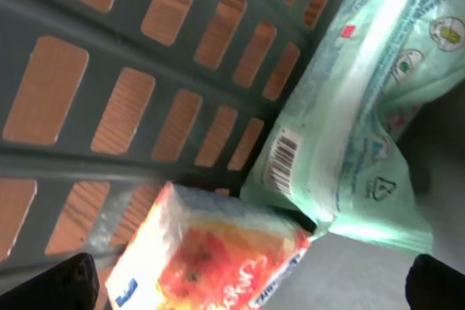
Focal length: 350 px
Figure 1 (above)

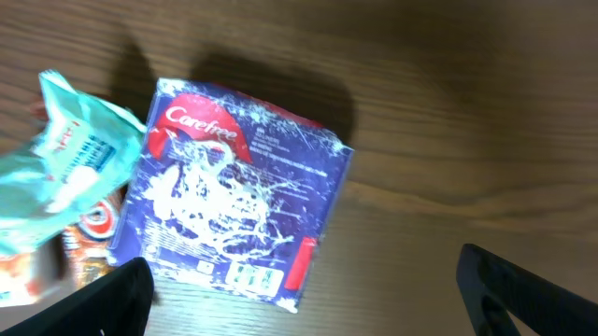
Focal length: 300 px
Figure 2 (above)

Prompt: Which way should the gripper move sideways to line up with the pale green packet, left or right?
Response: left

